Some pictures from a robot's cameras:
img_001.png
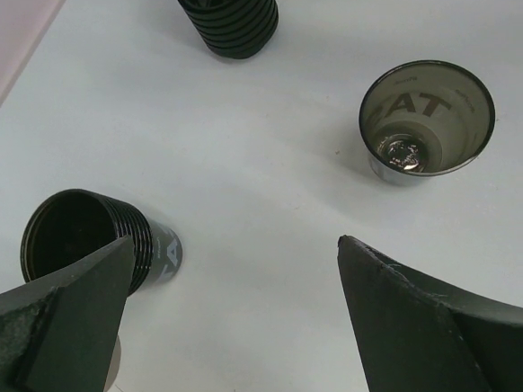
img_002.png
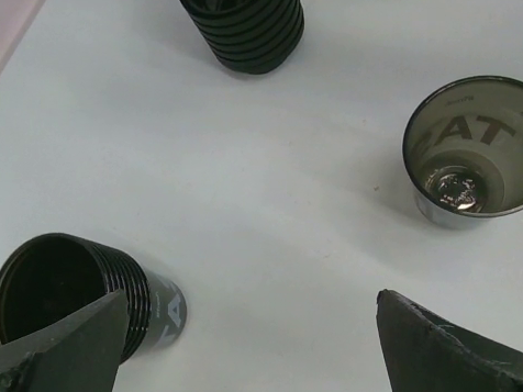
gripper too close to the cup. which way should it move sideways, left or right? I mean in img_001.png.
Left

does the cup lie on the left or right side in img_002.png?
Right

